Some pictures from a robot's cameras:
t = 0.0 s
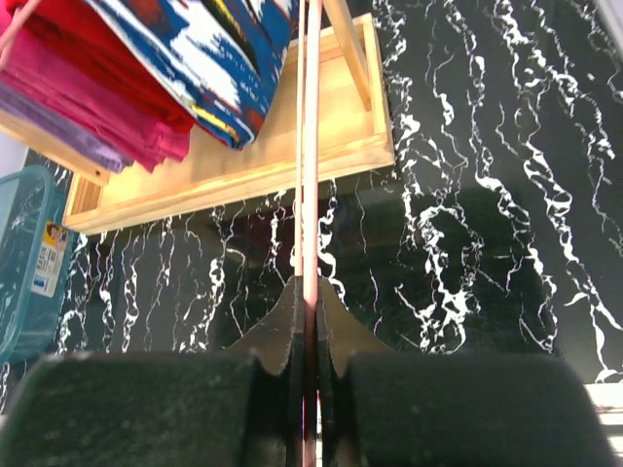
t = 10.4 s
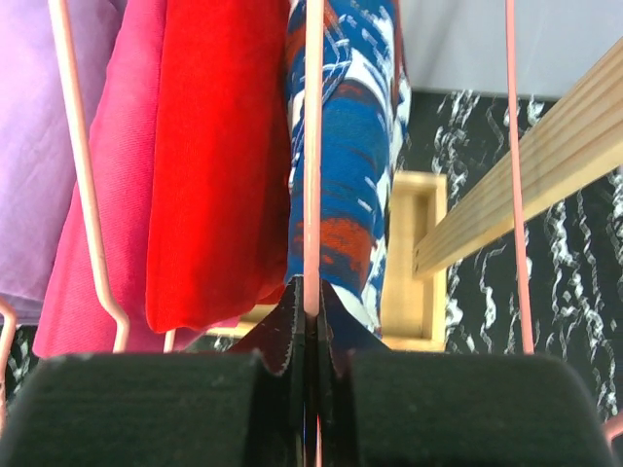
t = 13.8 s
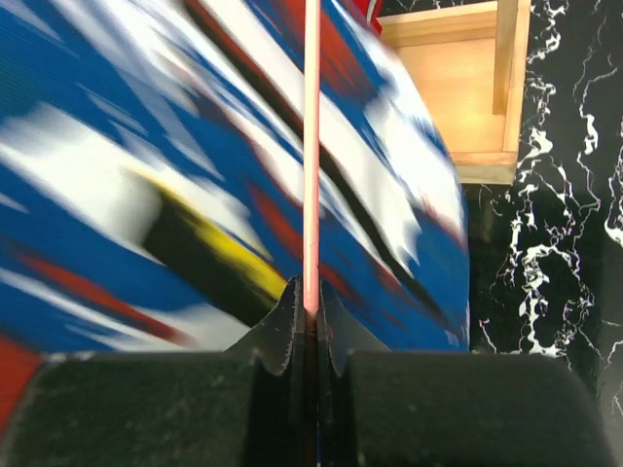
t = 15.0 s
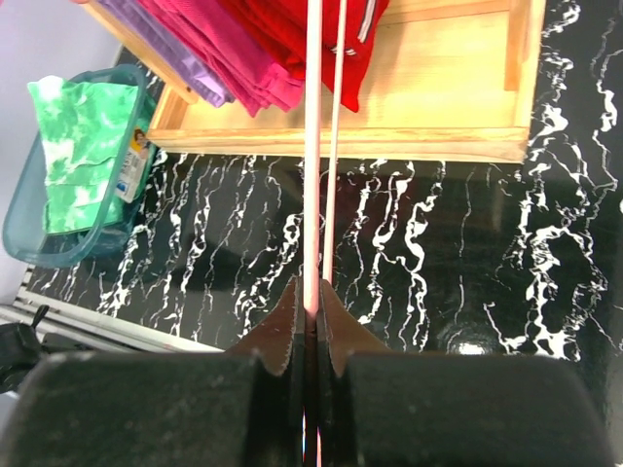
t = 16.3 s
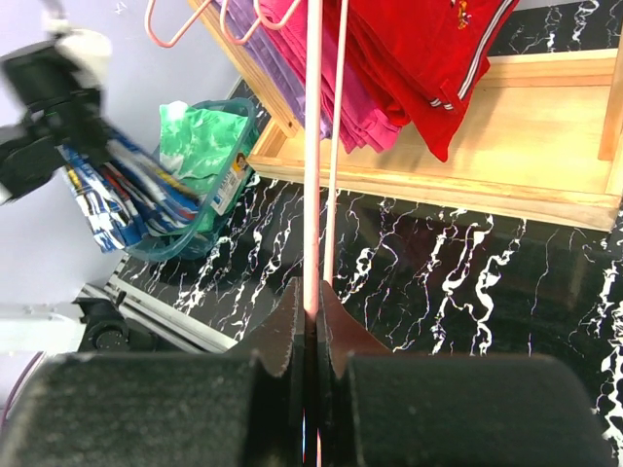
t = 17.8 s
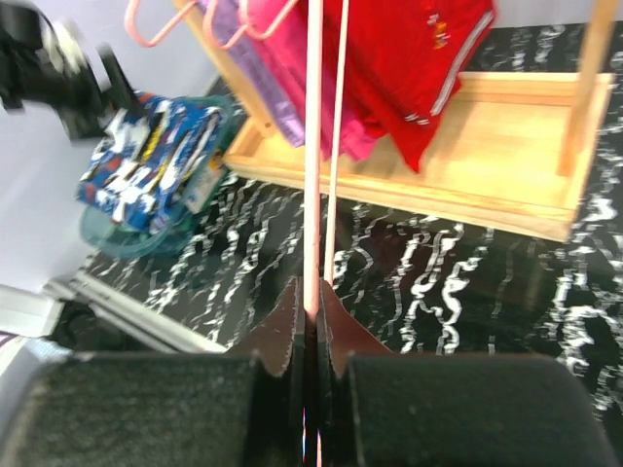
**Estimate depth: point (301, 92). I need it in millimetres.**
416 mm, roughly.

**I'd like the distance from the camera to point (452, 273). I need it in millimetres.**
Somewhere near 506 mm.

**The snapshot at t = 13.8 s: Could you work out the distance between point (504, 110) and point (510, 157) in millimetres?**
Somewhere around 94 mm.

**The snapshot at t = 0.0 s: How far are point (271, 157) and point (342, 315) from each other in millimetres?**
Approximately 518 mm.

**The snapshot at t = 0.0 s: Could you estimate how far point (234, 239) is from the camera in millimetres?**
It's about 573 mm away.

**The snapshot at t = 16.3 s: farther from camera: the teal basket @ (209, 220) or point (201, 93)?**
Point (201, 93), I'd say.

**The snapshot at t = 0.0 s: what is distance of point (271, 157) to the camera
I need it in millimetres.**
Looks like 594 mm.

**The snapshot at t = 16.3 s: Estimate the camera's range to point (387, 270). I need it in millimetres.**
Somewhere near 537 mm.

